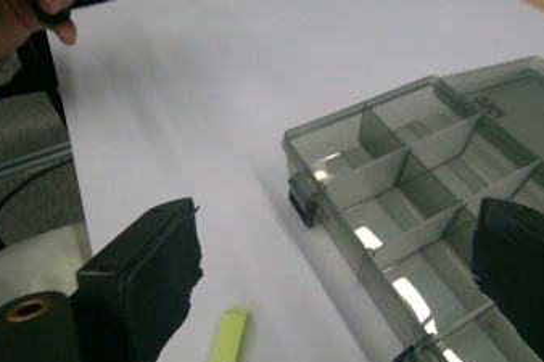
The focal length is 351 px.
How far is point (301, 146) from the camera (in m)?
0.241
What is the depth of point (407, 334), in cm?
17.3
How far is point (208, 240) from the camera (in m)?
0.230
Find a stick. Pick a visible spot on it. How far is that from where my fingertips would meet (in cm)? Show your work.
Where the fingertips would meet: pixel (330, 213), depth ~ 11.2 cm
Stick: pixel (228, 344), depth ~ 18.2 cm
Ahead = object depth - fingertip depth = 18.2 - 11.2 = 7.0 cm
Right of the fingertips ~ -4.8 cm
Down from the fingertips ~ 7.3 cm
Distance = sqrt(ahead**2 + right**2 + down**2) = sqrt(7.0**2 + (-4.8)**2 + 7.3**2) = 11.2 cm
